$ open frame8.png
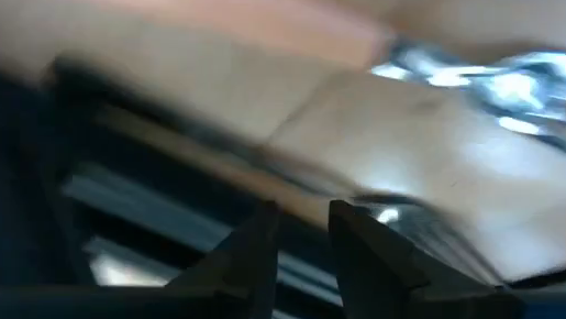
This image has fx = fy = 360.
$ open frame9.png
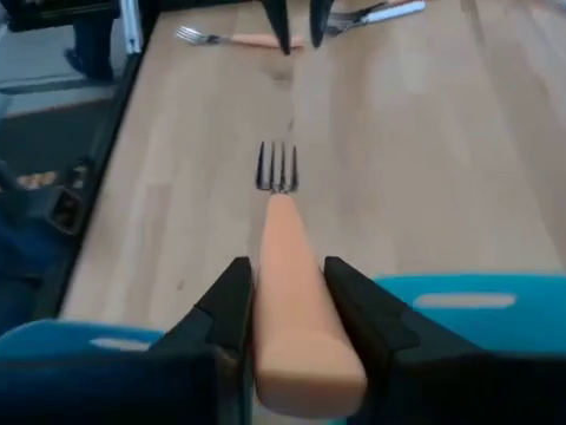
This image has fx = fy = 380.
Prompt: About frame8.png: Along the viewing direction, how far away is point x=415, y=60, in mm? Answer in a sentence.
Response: Its depth is about 108 mm.

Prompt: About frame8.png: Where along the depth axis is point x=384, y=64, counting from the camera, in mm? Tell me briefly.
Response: Estimated at 111 mm.

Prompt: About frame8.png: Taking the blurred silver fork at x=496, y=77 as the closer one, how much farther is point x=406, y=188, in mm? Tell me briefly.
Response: 45 mm behind.

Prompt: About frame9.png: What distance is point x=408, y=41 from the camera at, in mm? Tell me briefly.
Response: 524 mm or so.

